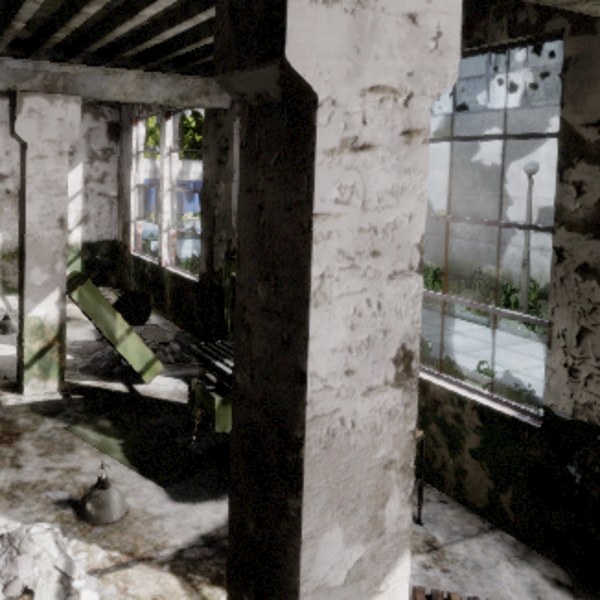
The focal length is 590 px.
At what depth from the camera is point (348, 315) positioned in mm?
2320

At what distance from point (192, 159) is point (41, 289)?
4193cm

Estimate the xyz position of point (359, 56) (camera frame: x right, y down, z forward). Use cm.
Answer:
(22, -90, 211)

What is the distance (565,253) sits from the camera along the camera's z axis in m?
5.04

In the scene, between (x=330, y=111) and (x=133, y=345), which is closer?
(x=330, y=111)

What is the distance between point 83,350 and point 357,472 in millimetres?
7835

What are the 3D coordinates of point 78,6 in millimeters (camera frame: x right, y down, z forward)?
(-2081, -2774, 4943)

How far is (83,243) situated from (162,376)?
633cm

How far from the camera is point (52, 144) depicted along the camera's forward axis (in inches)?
273

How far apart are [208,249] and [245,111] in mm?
7640

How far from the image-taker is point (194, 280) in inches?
414

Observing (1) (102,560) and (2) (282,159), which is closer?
(2) (282,159)

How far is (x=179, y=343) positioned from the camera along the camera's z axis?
9.50 m

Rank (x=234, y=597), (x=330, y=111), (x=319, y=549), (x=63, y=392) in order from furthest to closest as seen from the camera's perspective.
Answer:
(x=63, y=392)
(x=234, y=597)
(x=319, y=549)
(x=330, y=111)

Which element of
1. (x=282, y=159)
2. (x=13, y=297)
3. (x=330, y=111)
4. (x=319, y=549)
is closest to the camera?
(x=330, y=111)

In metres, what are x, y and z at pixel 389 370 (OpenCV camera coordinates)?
(0.32, 0.25, 2.49)

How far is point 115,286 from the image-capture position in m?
14.2

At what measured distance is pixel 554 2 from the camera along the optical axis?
3.19m

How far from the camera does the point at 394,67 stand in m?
2.22

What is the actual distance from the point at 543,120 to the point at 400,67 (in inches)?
604

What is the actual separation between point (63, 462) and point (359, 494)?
446 cm

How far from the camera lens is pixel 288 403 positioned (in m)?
2.38

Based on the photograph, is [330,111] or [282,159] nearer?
[330,111]
